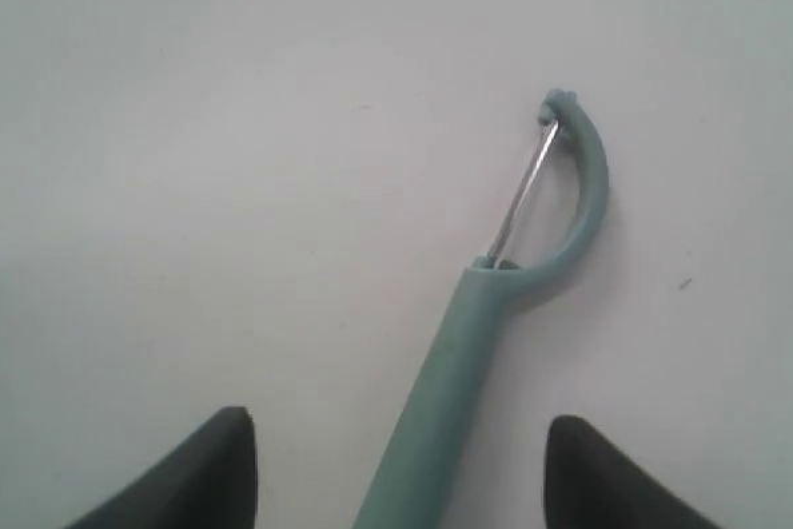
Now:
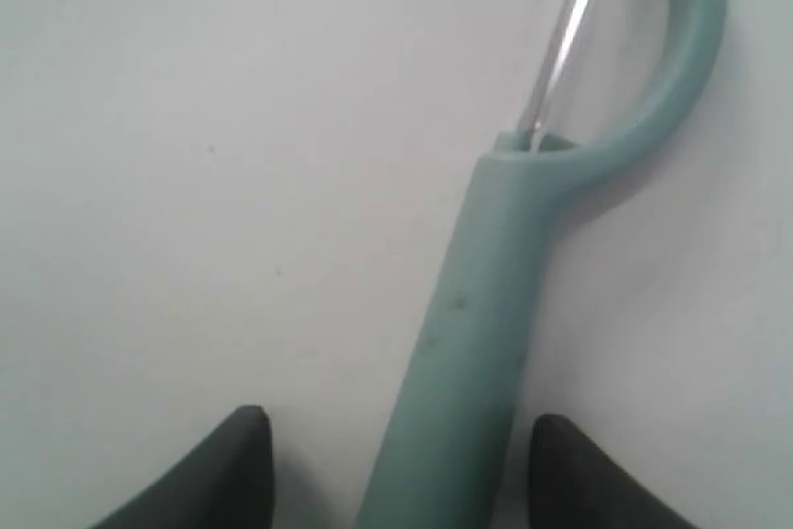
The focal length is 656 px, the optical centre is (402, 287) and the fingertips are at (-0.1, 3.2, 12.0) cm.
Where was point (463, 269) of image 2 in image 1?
[451, 324]
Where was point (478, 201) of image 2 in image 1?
[462, 290]
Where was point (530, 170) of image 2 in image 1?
[493, 279]
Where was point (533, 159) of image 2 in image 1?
[495, 273]
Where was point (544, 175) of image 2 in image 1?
[501, 283]
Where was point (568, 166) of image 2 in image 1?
[515, 279]
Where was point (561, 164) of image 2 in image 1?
[511, 278]
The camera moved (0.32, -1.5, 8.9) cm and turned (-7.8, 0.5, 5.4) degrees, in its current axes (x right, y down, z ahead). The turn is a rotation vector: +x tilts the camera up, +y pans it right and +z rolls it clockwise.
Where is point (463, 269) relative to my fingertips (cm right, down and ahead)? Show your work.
Same point in image 1: (451, 324)
Lens distortion: small
Without the rotation = (451, 324) rotated by (7.8, -0.5, -5.4) degrees = (444, 230)
Parallax in y = 230 - 269 = -39 px
Pixels from centre = 230 - 287 = -57 px
Depth = (focal length * move down - pixels from centre * move ahead) / parallax = (656 * (-1.5) - (-57) * 8.9) / (-39) = (-984 - (-507.3)) / (-39) = -476.7 / (-39) = 12.2 cm
Right of the camera = (x - centre x) * depth / focal length = (463 - 402) * 12.2 / 656 = 1.1 cm
Down from the camera = (y - centre y) * depth / focal length = (269 - 287) * 12.2 / 656 = -0.3 cm
From the fingertips = (right, down, depth) - fingertips = (1.1, -0.3, 12.2) - (-0.1, 3.2, 12.0) = (1.2, -3.5, 0.2) cm
Would the fingertips close on that exact spot? no
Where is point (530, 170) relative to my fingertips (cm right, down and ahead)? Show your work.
Same point in image 1: (493, 279)
Lens distortion: small
Without the rotation = (493, 279) rotated by (7.8, -0.5, -5.4) degrees = (483, 181)
Parallax in x = 483 - 530 = -47 px
Pixels from centre = 483 - 402 = 81 px
Depth = (focal length * move right - pixels from centre * move ahead) / parallax = (656 * 0.32 - 81 * 8.9) / (-47) = (209.92 - 720.9) / (-47) = -510.98 / (-47) = 10.9 cm
Right of the camera = (x - centre x) * depth / focal length = (530 - 402) * 10.9 / 656 = 2.1 cm
Down from the camera = (y - centre y) * depth / focal length = (170 - 287) * 10.9 / 656 = -1.9 cm
From the fingertips = (right, down, depth) - fingertips = (2.1, -1.9, 10.9) - (-0.1, 3.2, 12.0) = (2.2, -5.1, -1.1) cm
Would the fingertips close on that exact spot? no
